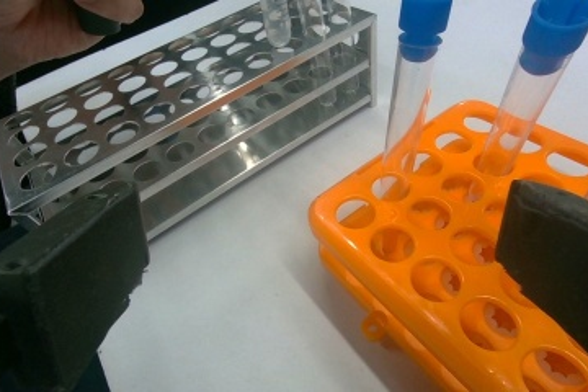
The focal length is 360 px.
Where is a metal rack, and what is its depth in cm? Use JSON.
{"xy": [187, 118], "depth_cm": 19.7}
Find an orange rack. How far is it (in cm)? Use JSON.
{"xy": [407, 240], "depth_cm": 15.0}
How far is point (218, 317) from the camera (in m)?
0.191
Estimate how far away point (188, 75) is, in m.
0.224
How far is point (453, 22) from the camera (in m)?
0.360
